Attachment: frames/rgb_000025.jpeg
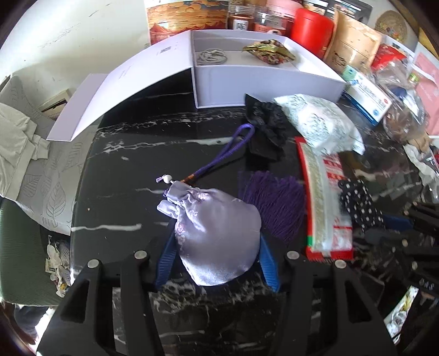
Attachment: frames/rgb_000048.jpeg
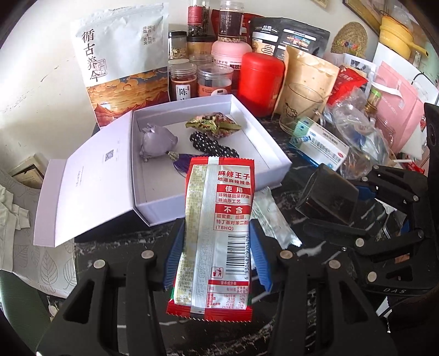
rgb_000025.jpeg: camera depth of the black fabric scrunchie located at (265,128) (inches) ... 6.6
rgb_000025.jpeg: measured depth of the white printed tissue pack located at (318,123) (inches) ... 5.6
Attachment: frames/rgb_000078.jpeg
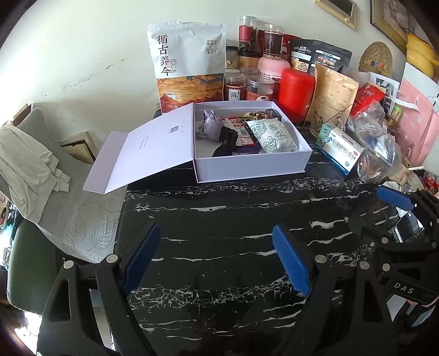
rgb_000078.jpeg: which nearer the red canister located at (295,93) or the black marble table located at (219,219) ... black marble table
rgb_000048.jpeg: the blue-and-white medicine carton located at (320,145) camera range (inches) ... 11.1
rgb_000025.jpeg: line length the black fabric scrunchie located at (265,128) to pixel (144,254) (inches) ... 6.2
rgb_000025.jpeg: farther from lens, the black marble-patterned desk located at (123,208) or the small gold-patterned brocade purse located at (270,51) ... small gold-patterned brocade purse
